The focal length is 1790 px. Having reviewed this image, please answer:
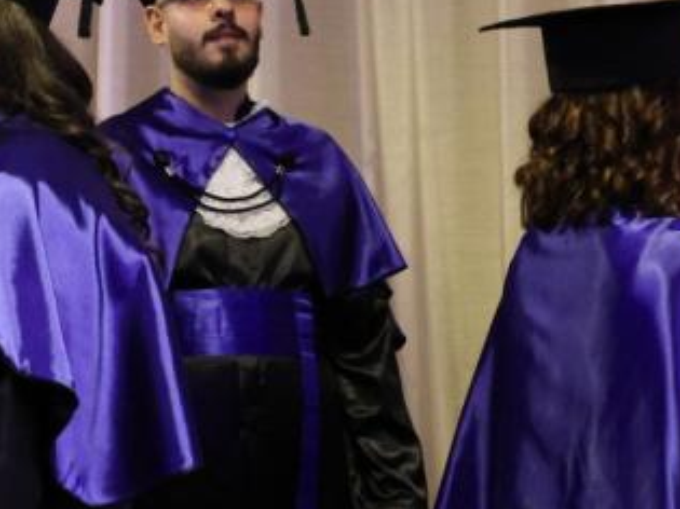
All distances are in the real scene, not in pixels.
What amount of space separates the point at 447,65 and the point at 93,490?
2775 mm

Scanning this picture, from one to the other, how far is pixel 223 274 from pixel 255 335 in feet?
0.54

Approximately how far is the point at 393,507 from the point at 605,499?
0.82 meters

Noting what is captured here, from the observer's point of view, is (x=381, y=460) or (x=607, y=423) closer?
(x=607, y=423)

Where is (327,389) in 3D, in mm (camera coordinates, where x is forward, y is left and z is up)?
(4078, 31, -306)

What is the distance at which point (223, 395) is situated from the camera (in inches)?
151

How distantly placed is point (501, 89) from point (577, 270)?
4.67ft

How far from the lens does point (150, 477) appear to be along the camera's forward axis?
231 centimetres

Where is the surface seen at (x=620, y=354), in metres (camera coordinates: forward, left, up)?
(3.30, -0.50, -0.18)

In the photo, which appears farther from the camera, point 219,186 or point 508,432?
point 219,186

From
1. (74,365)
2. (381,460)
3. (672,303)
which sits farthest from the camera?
(381,460)

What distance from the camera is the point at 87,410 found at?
2258mm

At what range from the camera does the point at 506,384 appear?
348cm

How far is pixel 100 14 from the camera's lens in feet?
17.1

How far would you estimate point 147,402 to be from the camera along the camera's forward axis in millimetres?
2339

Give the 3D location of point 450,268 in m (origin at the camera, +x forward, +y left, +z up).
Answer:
(4.77, -0.29, -0.04)

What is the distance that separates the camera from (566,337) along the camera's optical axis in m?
3.37

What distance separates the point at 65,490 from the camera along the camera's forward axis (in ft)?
7.32

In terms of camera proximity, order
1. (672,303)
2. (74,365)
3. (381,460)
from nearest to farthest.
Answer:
(74,365)
(672,303)
(381,460)

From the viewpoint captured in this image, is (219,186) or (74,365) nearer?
(74,365)

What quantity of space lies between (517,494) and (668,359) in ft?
1.27

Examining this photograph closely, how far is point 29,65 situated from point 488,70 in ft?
8.14

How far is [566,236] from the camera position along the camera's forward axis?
11.3 feet
